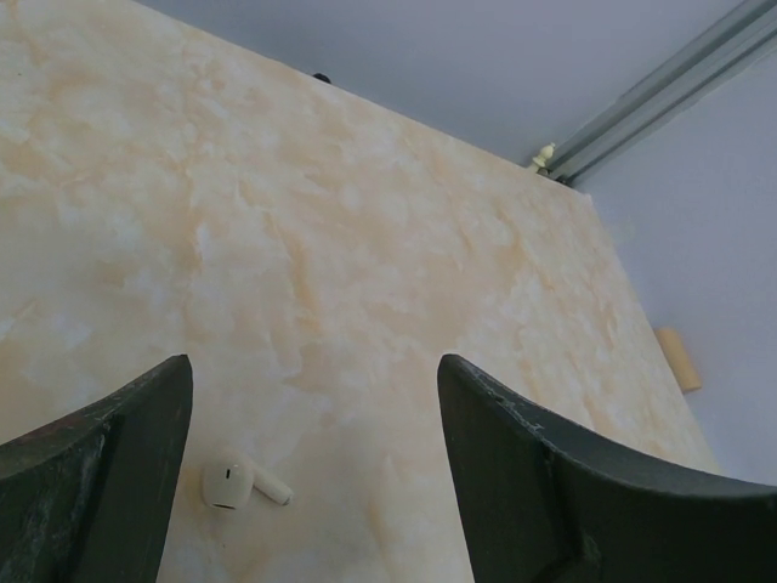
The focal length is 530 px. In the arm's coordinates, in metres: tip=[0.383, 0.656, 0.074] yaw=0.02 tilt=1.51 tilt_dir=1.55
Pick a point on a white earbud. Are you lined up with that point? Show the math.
White earbud: at (233, 474)
Where the gripper would land, going straight down: (240, 421)
Offset right in the picture ~ -0.001 m
Offset up in the picture ~ -0.019 m
Picture right, in the arm's axes = (cos(yaw), sin(yaw)) = (cos(0.02), sin(0.02)) = (1.000, 0.020)
Picture up, in the arm's axes = (-sin(yaw), cos(yaw)) = (-0.020, 1.000)
Move = offset right * picture right + offset up * picture up = -0.001 * (1.000, 0.020) + (-0.019) * (-0.020, 1.000) = (-0.001, -0.019) m
Goal = tip + move = (0.383, 0.656) + (-0.001, -0.019) = (0.382, 0.637) m
Distance to move = sqrt((-0.001)**2 + (-0.019)**2) = 0.019 m
Lined up (within 0.02 m)? 0.019 < 0.02, so yes
